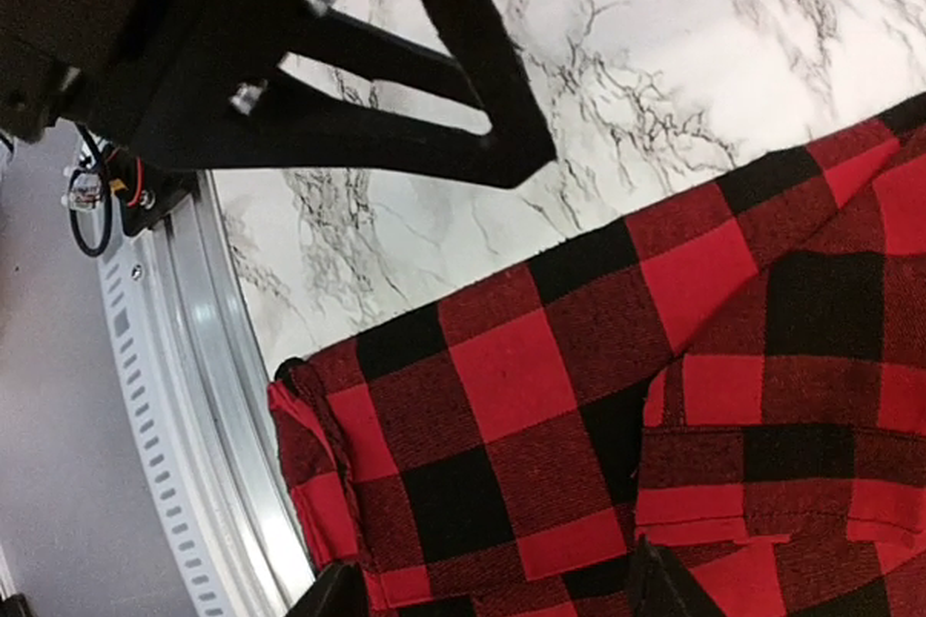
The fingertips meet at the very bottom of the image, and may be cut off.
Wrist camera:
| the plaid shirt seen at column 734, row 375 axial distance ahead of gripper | 0.068 meters |
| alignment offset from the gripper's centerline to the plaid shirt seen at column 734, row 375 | 0.080 meters to the right; 0.005 meters up |
